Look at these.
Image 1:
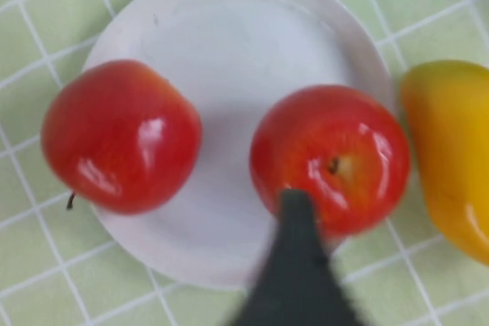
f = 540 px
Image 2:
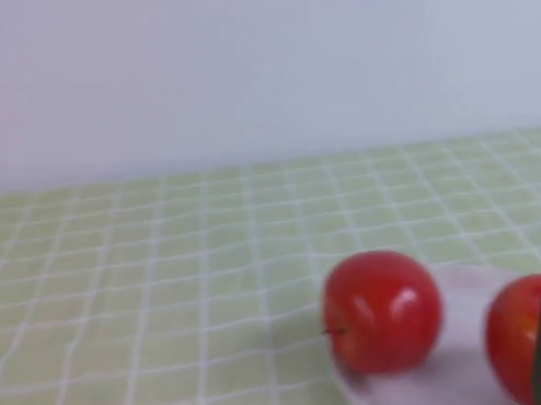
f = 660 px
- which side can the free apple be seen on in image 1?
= left
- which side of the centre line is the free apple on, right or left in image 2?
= right
